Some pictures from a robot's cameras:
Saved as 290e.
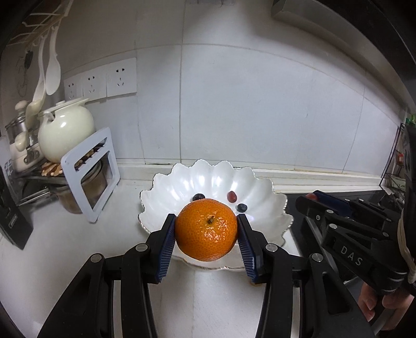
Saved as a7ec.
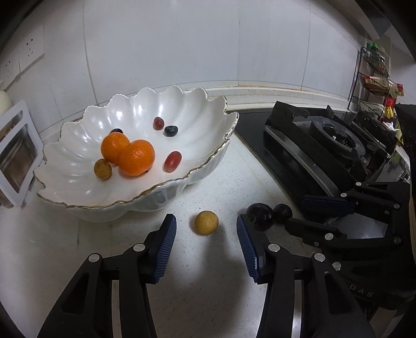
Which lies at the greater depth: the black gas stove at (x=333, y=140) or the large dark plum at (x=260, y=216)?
the black gas stove
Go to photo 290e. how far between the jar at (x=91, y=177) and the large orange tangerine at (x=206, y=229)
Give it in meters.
0.330 m
